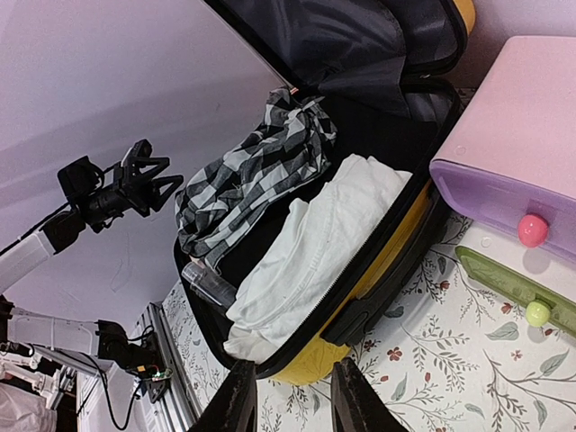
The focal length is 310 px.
(1) I want to know how far the spot at pixel (71, 285) is from the camera. I need it in cm.
Solution: Roughly 66 cm
(2) How far does the camera sit from the luggage @ (316, 364) in cm?
Solution: Roughly 29 cm
(3) How far into the scene is the spot at pixel (187, 405), counting from the camera in cm?
Solution: Roughly 46 cm
(4) Which of these two is further from the camera: the spot at pixel (426, 313), the spot at pixel (510, 122)?
Solution: The spot at pixel (426, 313)
